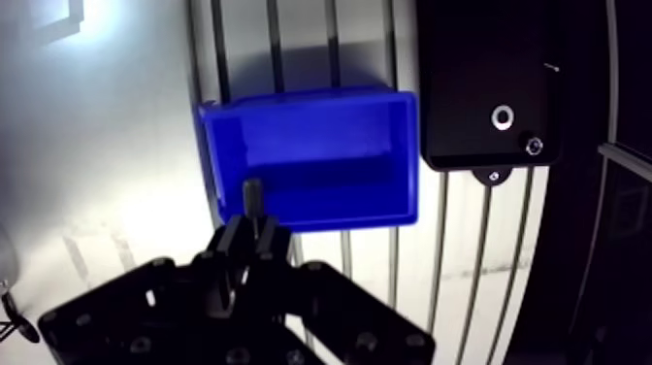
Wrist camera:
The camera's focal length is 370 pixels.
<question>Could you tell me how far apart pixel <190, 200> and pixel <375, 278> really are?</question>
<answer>8.3 inches</answer>
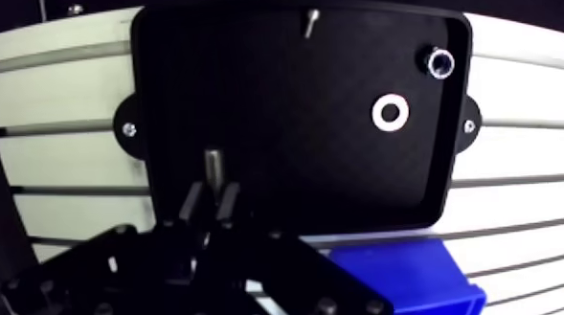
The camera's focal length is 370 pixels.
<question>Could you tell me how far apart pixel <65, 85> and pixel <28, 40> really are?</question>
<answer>1.7 inches</answer>
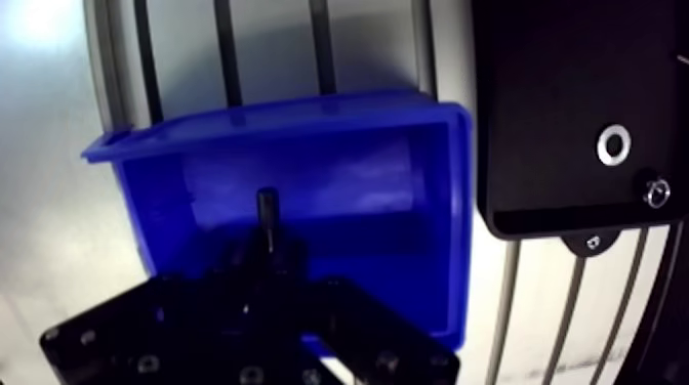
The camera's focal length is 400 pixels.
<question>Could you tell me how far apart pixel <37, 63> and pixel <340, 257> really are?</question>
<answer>9.0 inches</answer>
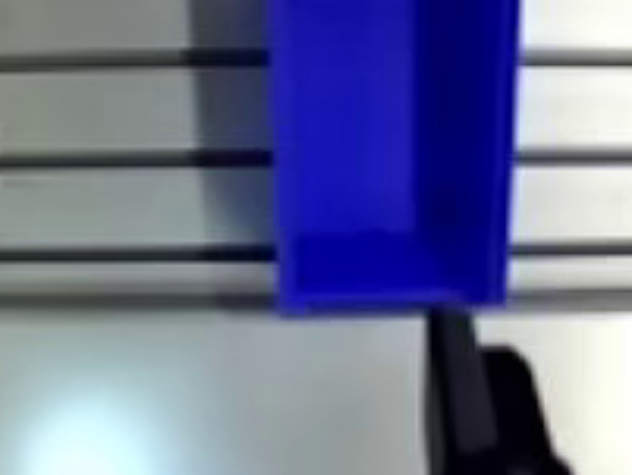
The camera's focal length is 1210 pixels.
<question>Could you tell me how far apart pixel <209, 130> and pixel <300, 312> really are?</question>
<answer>4.0 inches</answer>
